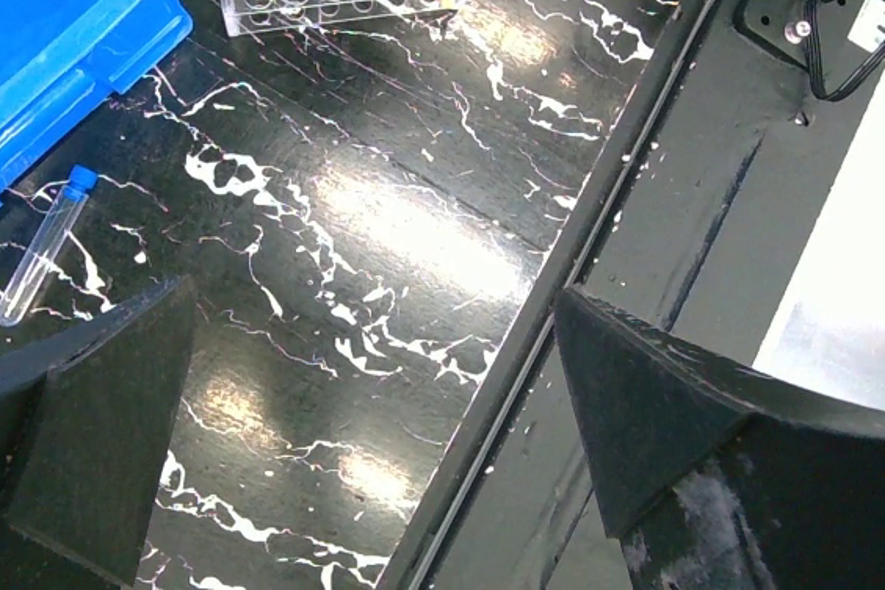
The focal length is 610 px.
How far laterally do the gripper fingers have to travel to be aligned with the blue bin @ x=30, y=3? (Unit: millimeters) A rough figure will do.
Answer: 182 mm left
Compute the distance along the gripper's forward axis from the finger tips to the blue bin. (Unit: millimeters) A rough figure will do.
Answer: 203 mm
